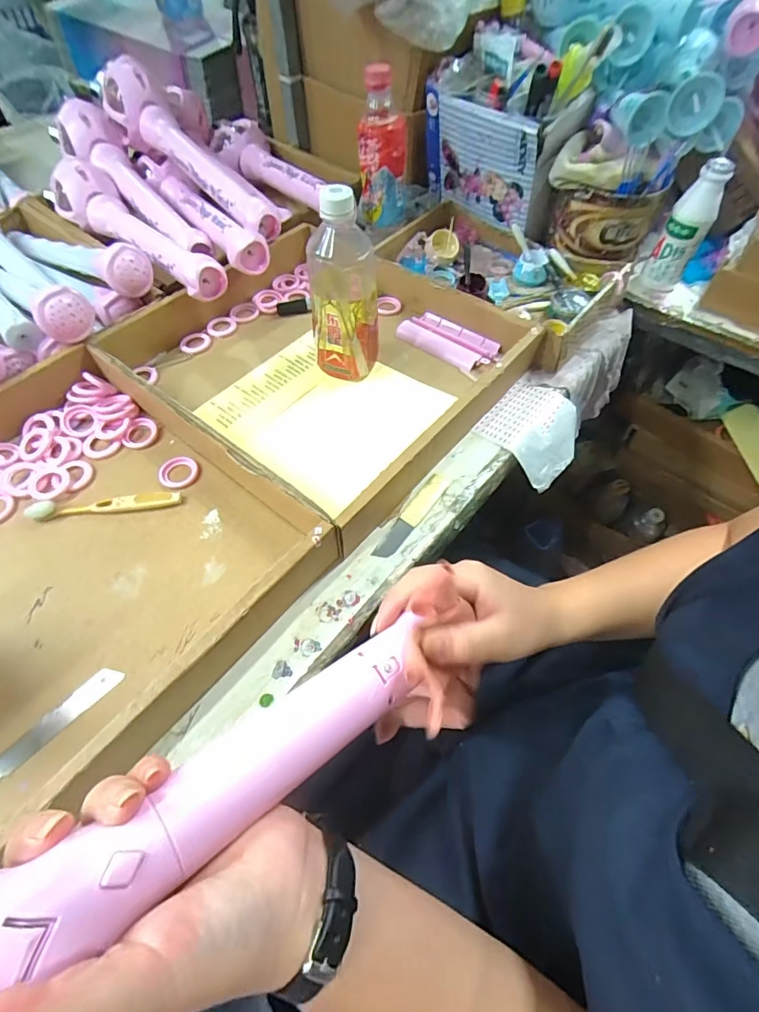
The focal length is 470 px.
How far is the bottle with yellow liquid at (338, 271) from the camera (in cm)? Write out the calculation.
Edge pixels: (334, 183), (351, 381)
True size across the line of sight ≈ 20.4 cm
Size in pixels = √((351 - 334)² + (381 - 183)²) = 199 px
Distance from the camera = focal length · true size / size in pixels = 470 · 20.4 / 199 = 48.2 cm
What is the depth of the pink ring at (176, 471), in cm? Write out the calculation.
Edge pixels: (158, 472), (199, 472)
True size across the line of sight ≈ 4.2 cm
Size in pixels = 199 - 158 = 41 px
Distance from the camera = focal length · true size / size in pixels = 470 · 4.2 / 41 = 48.1 cm
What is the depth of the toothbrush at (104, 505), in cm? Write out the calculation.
Edge pixels: (23, 513), (182, 498)
True size across the line of sight ≈ 15.1 cm
Size in pixels = √((182 - 23)² + (513 - 498)²) = 160 px
Distance from the camera = focal length · true size / size in pixels = 470 · 15.1 / 160 = 44.4 cm
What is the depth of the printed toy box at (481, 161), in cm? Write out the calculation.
Edge pixels: (489, 106), (489, 223)
True size across the line of sight ≈ 15.6 cm
Size in pixels = 223 - 106 = 117 px
Distance from the camera = focal length · true size / size in pixels = 470 · 15.6 / 117 = 62.7 cm
